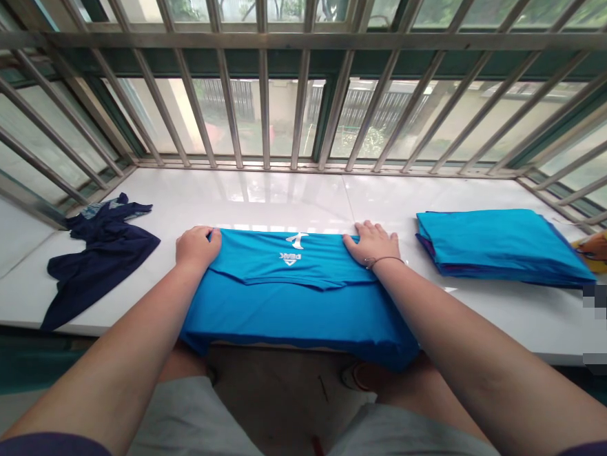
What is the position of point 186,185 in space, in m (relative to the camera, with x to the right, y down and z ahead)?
(-0.467, -0.222, 0.795)

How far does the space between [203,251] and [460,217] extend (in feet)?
2.11

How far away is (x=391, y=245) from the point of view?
20.72 inches

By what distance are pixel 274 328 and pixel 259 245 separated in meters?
0.23

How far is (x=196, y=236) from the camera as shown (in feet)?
1.46

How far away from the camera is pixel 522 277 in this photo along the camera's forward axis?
505 millimetres

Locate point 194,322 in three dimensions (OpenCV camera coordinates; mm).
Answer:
(-207, 238, 383)

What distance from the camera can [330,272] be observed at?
48.9 cm

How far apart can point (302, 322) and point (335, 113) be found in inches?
27.74

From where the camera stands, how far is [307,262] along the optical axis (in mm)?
508

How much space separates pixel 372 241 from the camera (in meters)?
0.52

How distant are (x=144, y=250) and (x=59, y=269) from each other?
0.586 feet

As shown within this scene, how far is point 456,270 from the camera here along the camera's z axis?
498mm

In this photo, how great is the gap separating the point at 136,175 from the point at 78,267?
52.1 centimetres

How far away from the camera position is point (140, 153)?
2.478ft

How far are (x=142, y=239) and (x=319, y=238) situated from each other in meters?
0.43

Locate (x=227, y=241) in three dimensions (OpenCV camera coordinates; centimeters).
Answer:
(-18.9, 4.5, 51.1)

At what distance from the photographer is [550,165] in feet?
2.80
